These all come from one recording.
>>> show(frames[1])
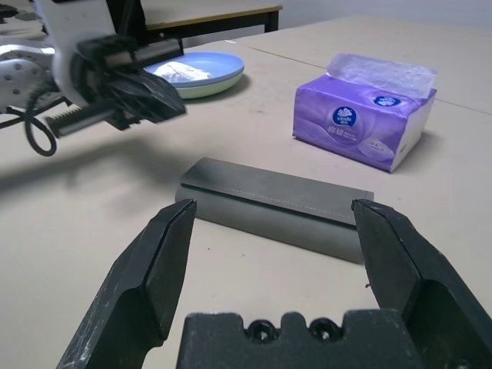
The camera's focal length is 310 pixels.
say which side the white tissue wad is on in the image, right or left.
right
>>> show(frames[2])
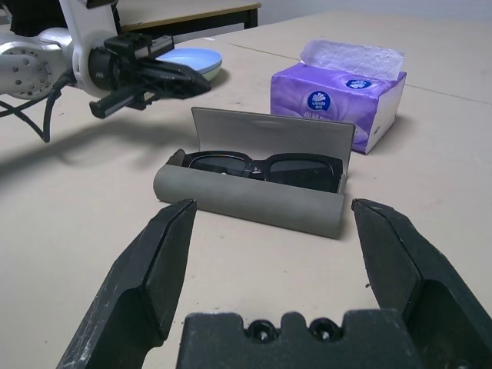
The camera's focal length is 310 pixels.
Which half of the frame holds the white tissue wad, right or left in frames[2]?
right
